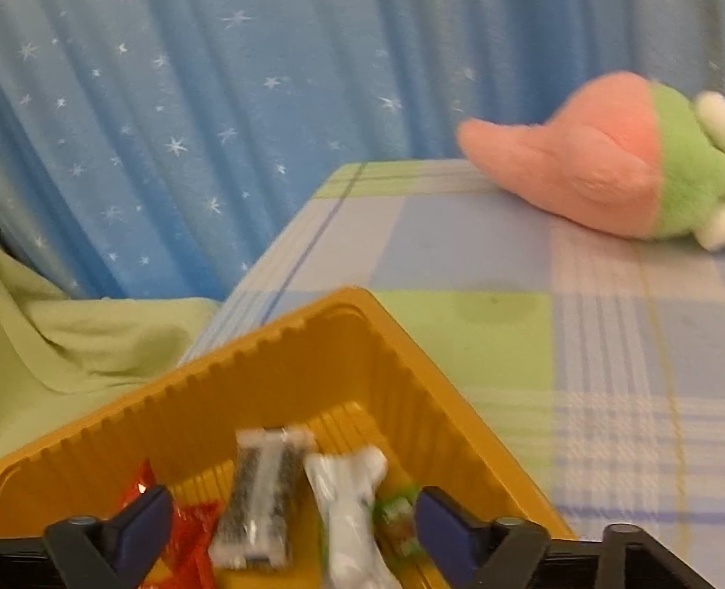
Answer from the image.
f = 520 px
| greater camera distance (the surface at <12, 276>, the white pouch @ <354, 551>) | the surface at <12, 276> |
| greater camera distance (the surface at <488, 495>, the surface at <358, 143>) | the surface at <358, 143> |
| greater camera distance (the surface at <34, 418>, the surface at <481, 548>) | the surface at <34, 418> |
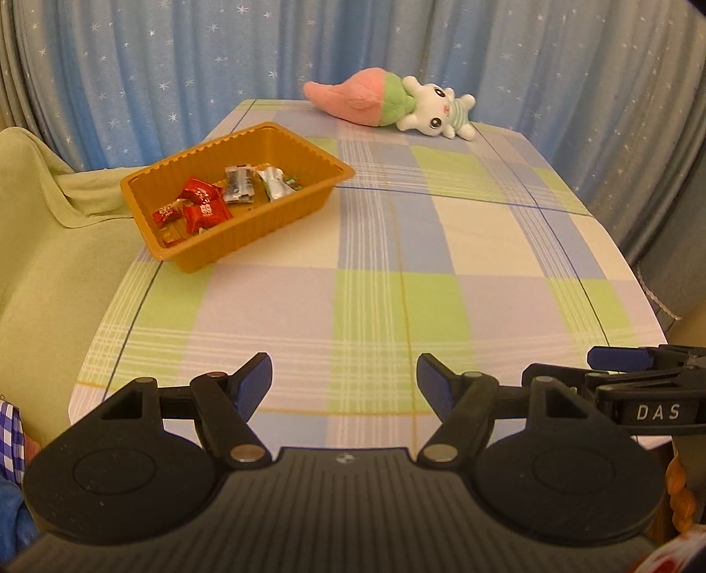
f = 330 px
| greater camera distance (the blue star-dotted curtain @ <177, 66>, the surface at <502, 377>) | the blue star-dotted curtain @ <177, 66> |
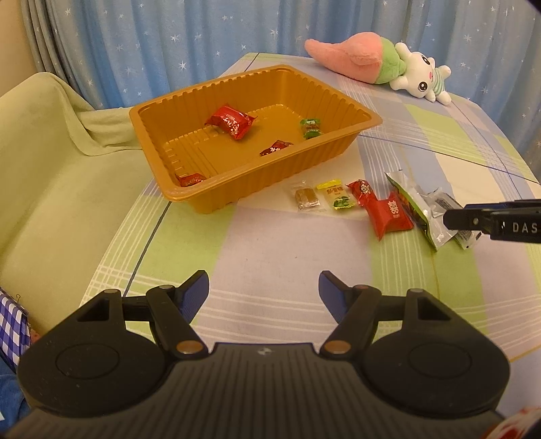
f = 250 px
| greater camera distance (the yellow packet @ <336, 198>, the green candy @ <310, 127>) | the green candy |
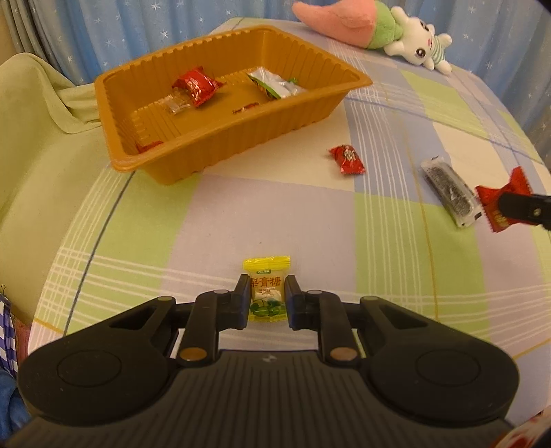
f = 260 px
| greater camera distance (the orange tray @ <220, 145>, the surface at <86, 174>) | the surface at <86, 174> |
